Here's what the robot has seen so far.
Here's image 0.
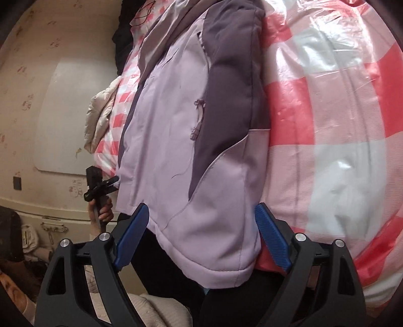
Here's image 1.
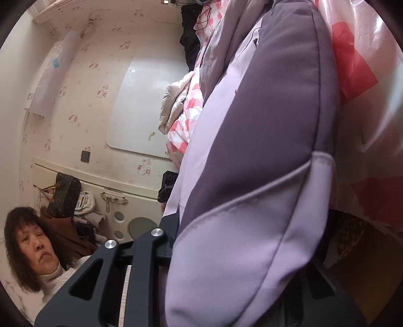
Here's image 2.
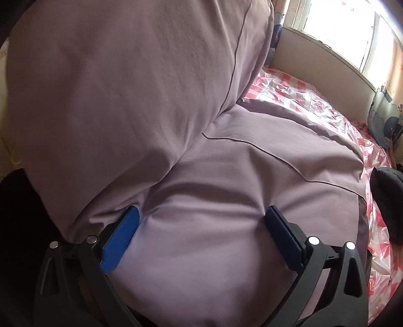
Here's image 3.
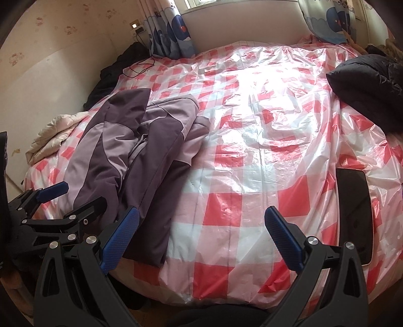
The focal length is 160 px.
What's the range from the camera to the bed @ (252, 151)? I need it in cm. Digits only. 28.6
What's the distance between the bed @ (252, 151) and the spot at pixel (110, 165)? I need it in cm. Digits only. 24.6
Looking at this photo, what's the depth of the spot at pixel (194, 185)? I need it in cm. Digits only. 27.5
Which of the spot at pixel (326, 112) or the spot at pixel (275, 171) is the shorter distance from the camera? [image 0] spot at pixel (326, 112)
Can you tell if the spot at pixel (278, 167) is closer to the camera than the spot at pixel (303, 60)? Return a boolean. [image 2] true
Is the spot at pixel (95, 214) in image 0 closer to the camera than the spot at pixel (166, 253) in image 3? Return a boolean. false
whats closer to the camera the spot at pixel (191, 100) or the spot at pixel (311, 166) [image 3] spot at pixel (311, 166)
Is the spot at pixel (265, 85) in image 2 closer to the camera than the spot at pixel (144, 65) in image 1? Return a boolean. true
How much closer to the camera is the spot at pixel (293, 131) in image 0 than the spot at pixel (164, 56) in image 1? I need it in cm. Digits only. 94.4
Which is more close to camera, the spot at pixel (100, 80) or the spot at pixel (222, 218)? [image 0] spot at pixel (222, 218)
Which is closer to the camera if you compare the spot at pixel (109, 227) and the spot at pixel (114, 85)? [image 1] spot at pixel (109, 227)
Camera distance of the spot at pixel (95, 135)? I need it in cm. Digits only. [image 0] 58.2
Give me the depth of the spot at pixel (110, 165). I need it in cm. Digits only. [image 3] 19.8
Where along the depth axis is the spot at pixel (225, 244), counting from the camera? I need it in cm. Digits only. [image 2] 10.8
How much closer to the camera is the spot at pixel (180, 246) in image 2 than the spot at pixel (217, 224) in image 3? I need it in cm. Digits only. 10.4
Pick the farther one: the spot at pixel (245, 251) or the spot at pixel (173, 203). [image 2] spot at pixel (173, 203)
